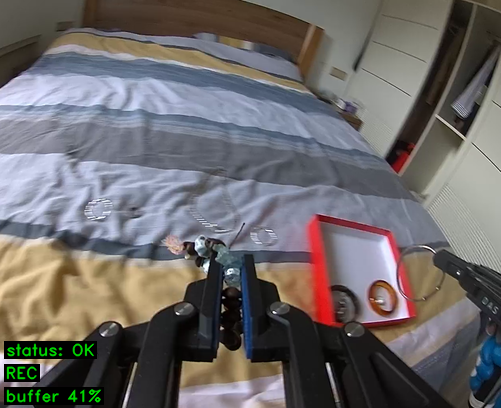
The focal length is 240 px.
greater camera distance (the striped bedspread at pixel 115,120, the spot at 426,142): spot at 426,142
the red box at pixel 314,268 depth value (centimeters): 39
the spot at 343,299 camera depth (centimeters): 37
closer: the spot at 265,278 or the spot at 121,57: spot at 265,278
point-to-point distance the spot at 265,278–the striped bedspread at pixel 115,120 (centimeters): 52
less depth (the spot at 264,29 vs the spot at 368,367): spot at 368,367
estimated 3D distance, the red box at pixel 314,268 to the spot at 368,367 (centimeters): 35
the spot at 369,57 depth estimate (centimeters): 170
